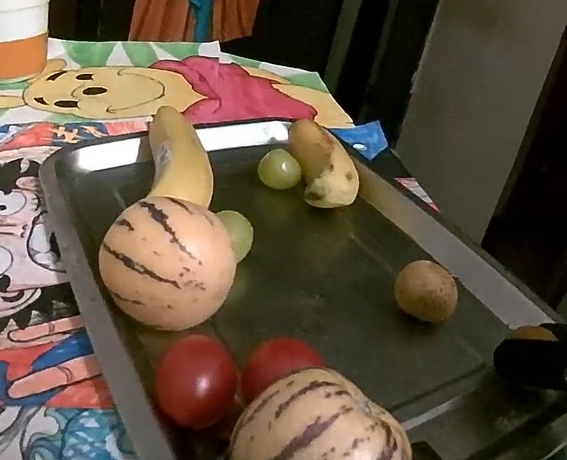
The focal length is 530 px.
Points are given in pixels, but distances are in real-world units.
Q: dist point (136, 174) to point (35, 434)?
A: 0.205m.
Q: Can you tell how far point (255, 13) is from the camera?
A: 1.364m.
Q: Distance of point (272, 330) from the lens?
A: 0.224m.
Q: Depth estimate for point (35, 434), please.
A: 0.155m.
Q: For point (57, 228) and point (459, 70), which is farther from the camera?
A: Point (459, 70).
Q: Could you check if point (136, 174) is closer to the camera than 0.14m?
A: No.
